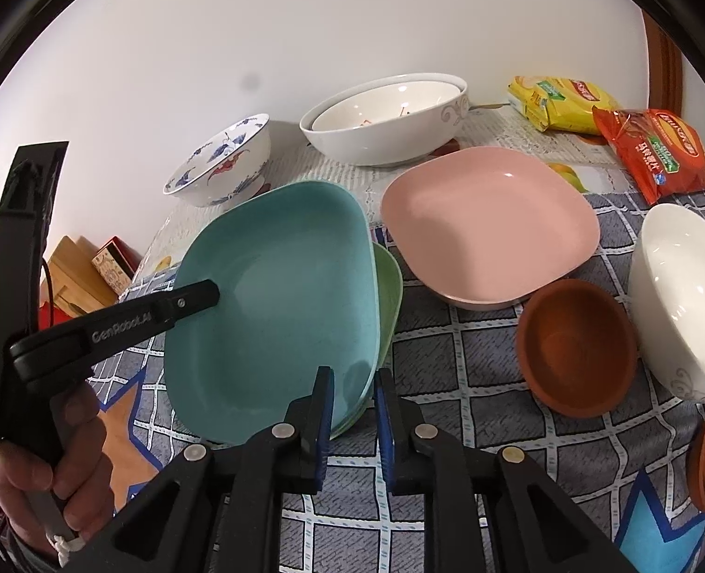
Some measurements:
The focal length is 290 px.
Question: For this image, determine the depth of the point at 401,175.
a) 418 millimetres b) 214 millimetres
Answer: b

Question: For this image, determine the depth of the point at 501,92.
a) 78 millimetres b) 314 millimetres c) 630 millimetres d) 157 millimetres
Answer: b

Question: For this image, determine the depth of the point at 160,277.
a) 325 millimetres b) 186 millimetres
Answer: a

Question: For this image, determine the depth of the point at 559,219.
a) 163 millimetres b) 88 millimetres
Answer: a

Question: For this image, determine the depth of the point at 283,442.
a) 68 millimetres b) 116 millimetres c) 40 millimetres
Answer: a

Question: For this image, determine the depth of the point at 334,91.
a) 351 millimetres b) 516 millimetres
Answer: a

Question: What's the camera depth reading for the point at 378,481?
a) 117 millimetres b) 83 millimetres
Answer: a

